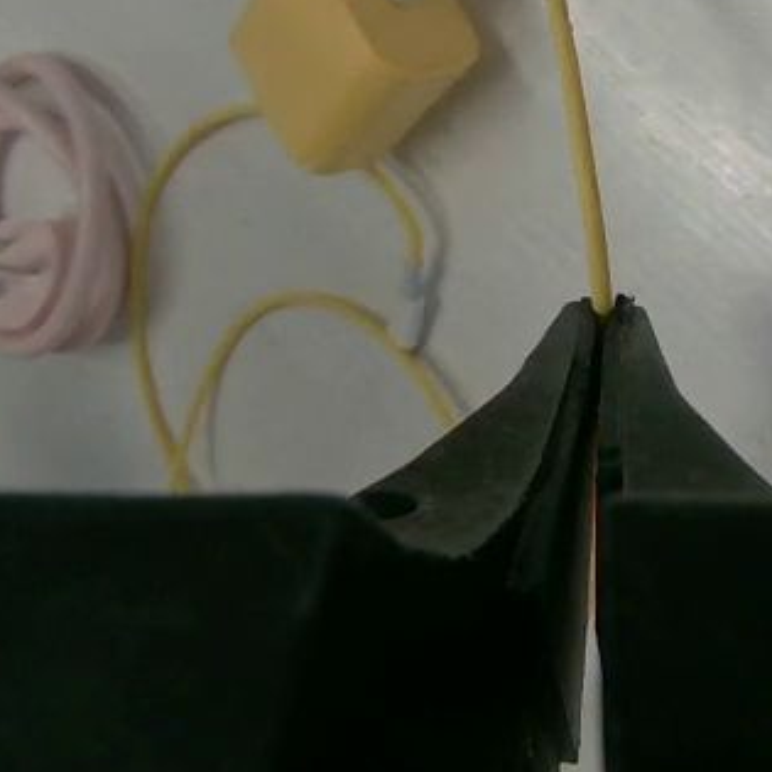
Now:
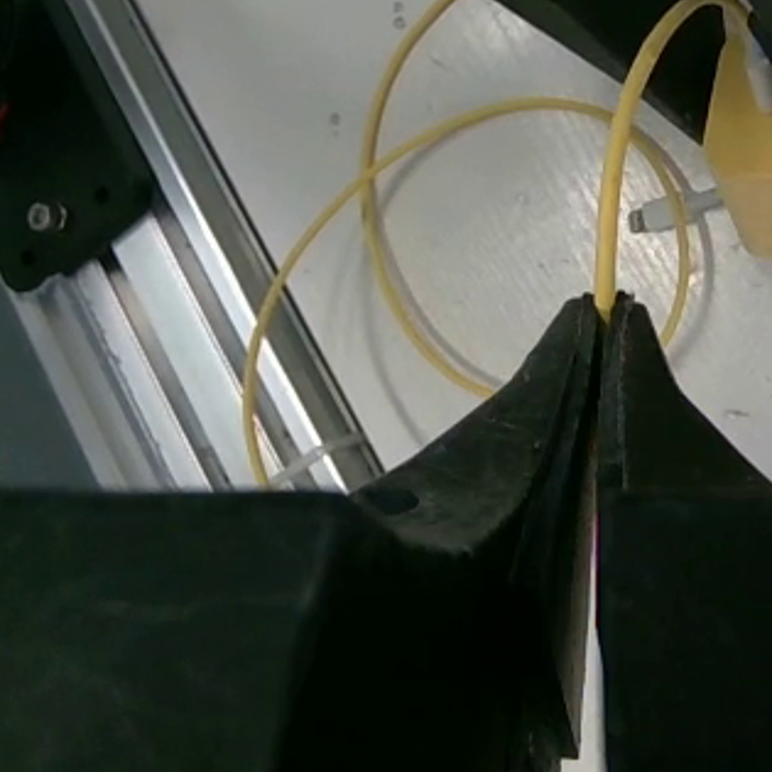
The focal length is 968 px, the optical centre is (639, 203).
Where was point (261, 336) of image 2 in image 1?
out of view
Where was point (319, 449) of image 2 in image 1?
out of view
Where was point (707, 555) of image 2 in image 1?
on the gripper
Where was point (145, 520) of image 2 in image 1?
on the gripper
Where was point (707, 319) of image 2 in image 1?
out of view
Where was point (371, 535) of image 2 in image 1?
on the gripper
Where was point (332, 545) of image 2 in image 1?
on the gripper
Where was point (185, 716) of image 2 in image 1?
on the gripper
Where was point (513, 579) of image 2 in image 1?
on the gripper
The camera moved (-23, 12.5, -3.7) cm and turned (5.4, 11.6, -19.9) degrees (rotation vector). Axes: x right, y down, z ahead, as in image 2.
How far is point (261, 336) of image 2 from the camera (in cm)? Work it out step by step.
Match in image 1: out of view, so can't triangulate
Estimated depth: about 32.2 cm
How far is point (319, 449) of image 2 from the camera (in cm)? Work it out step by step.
Match in image 1: out of view, so can't triangulate
Estimated depth: about 31.4 cm
